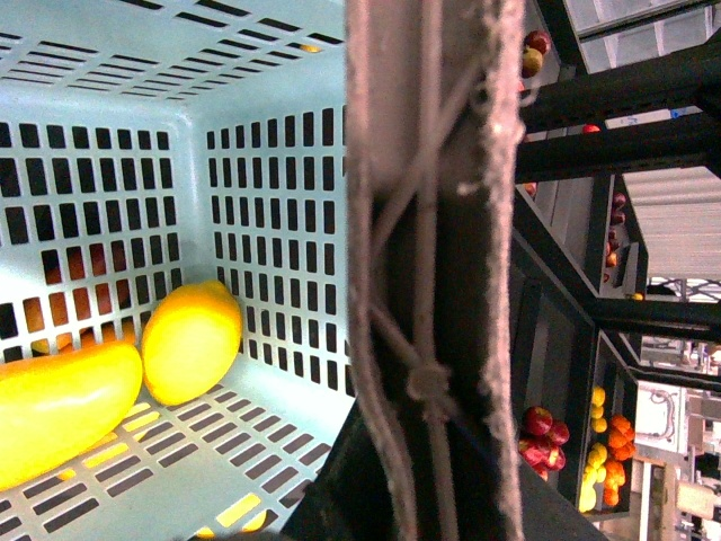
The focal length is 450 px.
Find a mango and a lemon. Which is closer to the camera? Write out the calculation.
Mango: at (56, 405), depth ~ 23.6 cm
Lemon: at (190, 337), depth ~ 29.3 cm
Compare the depths: 23.6 < 29.3
Answer: mango
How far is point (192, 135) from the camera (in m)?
0.315
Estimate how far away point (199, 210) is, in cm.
32.4
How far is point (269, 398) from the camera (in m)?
0.316
